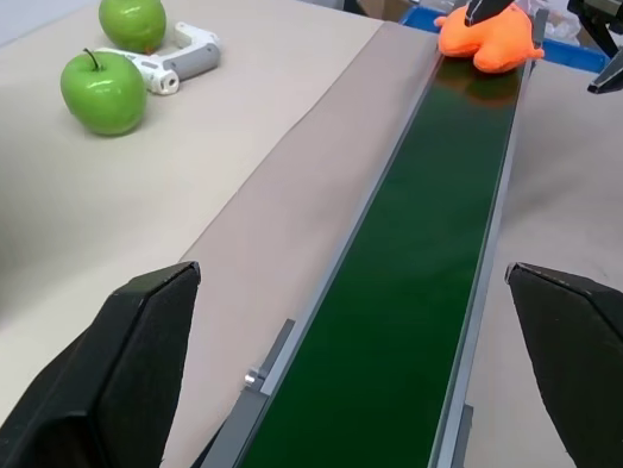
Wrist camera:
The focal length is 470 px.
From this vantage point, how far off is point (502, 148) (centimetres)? 37.2 centimetres.
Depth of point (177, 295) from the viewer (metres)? 0.086 metres.
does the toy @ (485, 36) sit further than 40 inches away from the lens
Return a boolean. False
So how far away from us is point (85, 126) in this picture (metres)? 0.436 metres.
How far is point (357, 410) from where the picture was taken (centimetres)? 21.5 centimetres.
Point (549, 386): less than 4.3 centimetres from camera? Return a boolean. False
